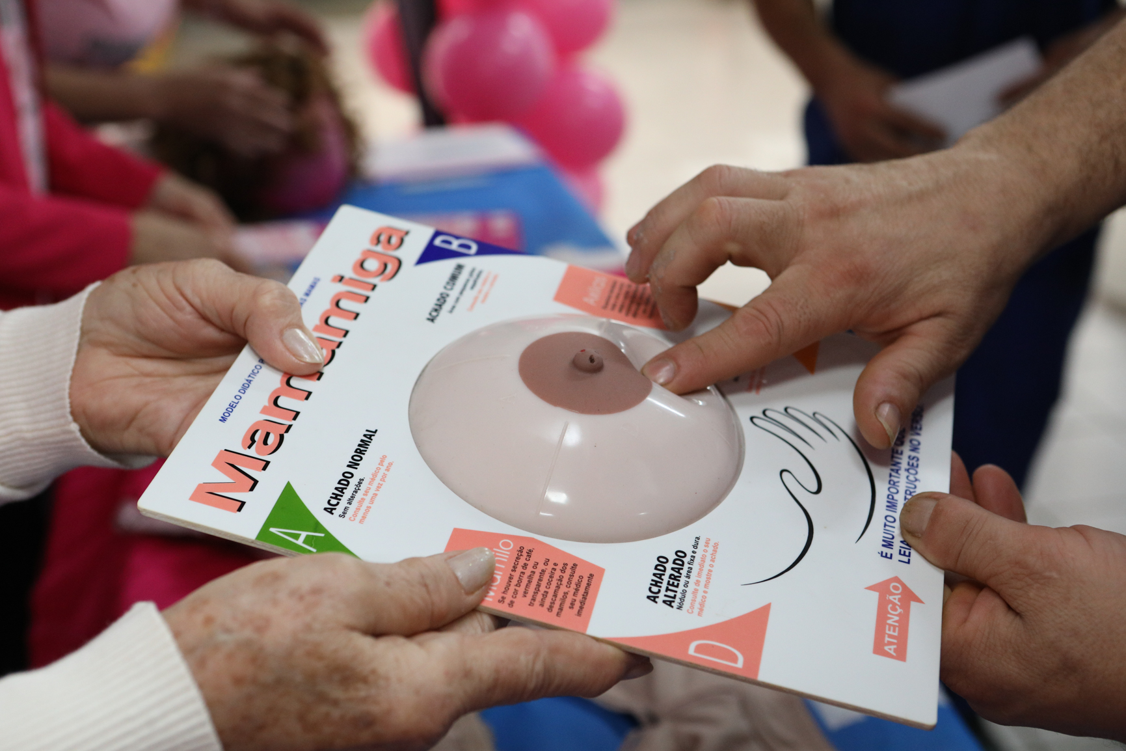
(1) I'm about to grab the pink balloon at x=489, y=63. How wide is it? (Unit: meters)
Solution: 0.20 m
